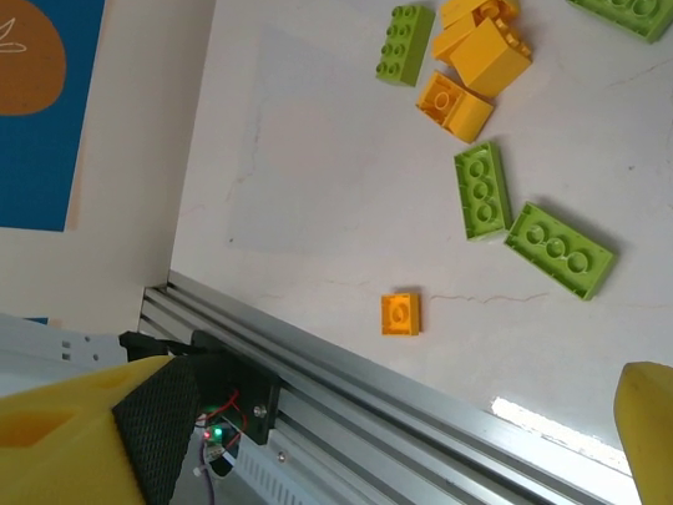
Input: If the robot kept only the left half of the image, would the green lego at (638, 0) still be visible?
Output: No
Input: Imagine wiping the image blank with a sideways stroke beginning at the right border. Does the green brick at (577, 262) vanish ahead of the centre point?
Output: Yes
